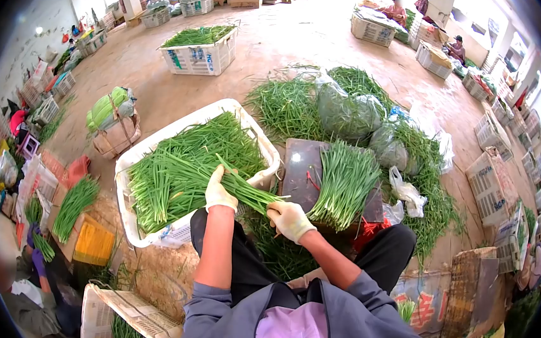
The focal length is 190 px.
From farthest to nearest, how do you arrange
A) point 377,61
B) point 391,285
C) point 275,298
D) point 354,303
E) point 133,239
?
1. point 377,61
2. point 133,239
3. point 391,285
4. point 275,298
5. point 354,303

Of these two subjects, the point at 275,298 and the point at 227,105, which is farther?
the point at 227,105

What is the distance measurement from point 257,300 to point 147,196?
62.0 centimetres

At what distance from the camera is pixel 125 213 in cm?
60.6

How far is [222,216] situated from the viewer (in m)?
0.440

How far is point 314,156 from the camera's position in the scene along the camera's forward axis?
2.756ft

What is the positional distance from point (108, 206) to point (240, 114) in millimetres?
1092

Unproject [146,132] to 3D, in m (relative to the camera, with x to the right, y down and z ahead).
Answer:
(-0.972, -0.293, 1.290)

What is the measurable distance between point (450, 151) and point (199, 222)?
5.827 feet

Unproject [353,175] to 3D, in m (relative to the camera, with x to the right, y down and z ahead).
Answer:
(0.324, 0.024, 0.715)

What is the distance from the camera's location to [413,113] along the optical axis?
1305 millimetres

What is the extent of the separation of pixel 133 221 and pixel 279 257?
657 millimetres

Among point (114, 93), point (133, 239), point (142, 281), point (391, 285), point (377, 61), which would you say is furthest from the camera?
point (377, 61)

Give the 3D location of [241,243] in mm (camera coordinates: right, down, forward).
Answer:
(-86, 216, 533)

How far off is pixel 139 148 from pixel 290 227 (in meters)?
0.815

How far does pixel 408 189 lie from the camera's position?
91.6 cm

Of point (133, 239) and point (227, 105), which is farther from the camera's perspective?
point (227, 105)

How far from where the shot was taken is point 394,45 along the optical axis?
88.55 inches

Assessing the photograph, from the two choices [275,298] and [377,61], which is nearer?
[275,298]

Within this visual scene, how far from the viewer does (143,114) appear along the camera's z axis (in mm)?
1380

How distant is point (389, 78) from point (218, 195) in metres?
2.180

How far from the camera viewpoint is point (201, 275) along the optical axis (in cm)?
38.3

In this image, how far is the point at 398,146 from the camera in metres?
0.955
